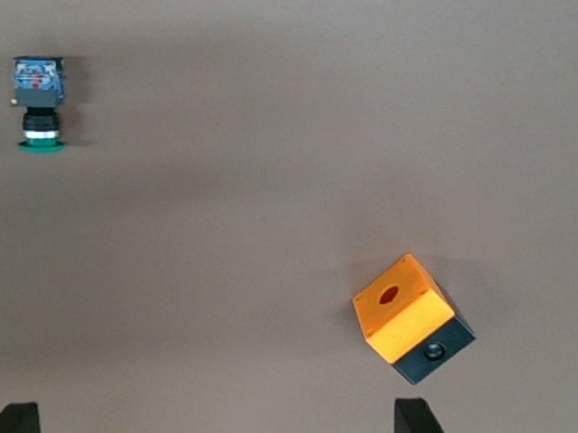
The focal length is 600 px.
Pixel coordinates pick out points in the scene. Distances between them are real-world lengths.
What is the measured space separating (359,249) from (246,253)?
10.5 cm

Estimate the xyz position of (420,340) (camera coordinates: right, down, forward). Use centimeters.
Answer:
(11.0, 10.4, 51.6)

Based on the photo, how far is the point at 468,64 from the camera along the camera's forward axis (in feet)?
1.670

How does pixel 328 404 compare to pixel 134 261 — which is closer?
pixel 134 261

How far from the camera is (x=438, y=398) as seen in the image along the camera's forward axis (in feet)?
2.071

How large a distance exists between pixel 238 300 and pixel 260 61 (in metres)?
0.225

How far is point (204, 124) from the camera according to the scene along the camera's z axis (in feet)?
1.681

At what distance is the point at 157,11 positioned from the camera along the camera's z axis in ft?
1.562

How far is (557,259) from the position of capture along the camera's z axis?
0.582 meters

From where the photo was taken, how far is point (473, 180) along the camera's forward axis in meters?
0.547

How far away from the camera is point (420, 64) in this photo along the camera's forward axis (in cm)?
50.6

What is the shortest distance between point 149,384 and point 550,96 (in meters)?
0.462

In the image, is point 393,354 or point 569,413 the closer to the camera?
point 393,354

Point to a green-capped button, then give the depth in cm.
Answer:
(39,100), 46.9 cm

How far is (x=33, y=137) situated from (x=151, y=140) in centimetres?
9.7

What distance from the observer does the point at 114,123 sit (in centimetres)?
50.7

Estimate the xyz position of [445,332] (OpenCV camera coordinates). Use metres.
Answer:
(0.130, 0.098, 0.516)

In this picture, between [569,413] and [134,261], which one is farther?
[569,413]
